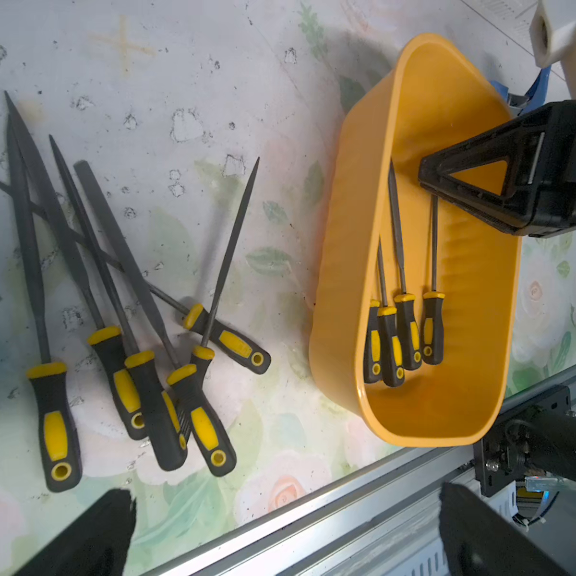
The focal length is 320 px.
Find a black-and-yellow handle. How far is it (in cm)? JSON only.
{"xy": [60, 449], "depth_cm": 15.9}
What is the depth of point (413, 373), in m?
0.289
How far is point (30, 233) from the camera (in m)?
0.161
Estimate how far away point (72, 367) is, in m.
0.174
